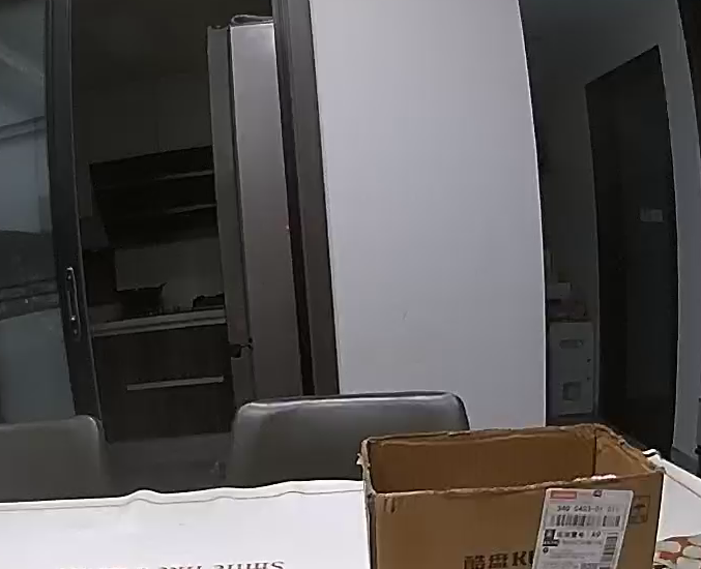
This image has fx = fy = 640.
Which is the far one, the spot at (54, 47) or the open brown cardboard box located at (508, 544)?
spot at (54, 47)

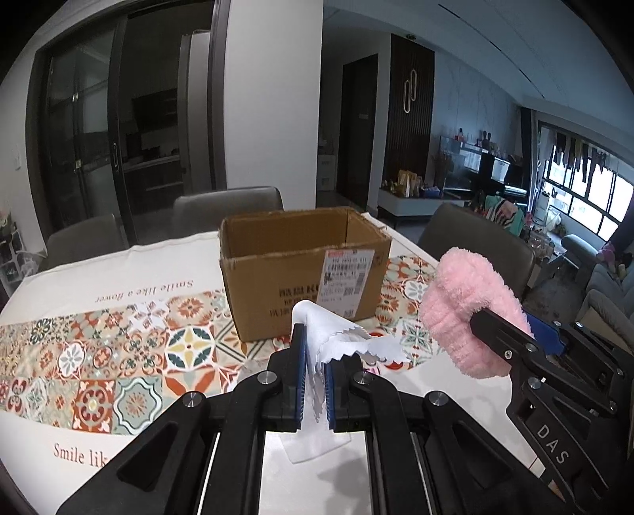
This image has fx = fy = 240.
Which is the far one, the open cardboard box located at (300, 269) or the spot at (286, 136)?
spot at (286, 136)

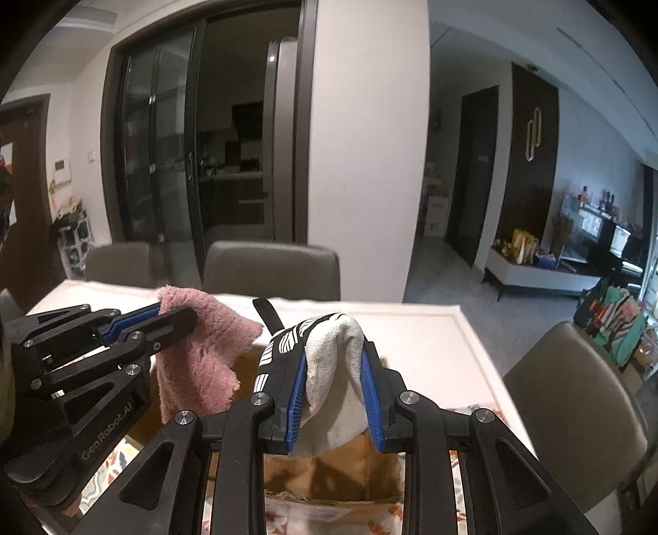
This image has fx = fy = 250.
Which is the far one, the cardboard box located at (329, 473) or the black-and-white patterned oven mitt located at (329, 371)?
cardboard box

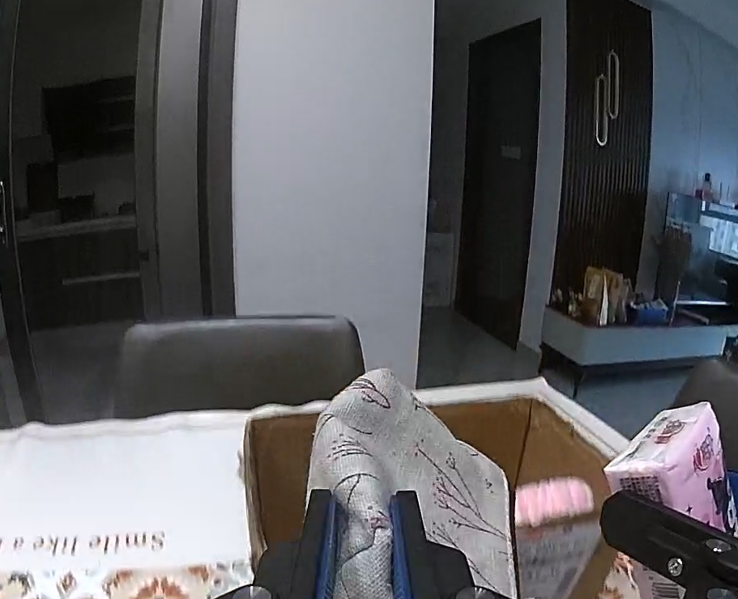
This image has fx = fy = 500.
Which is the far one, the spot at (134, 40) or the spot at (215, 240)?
spot at (134, 40)

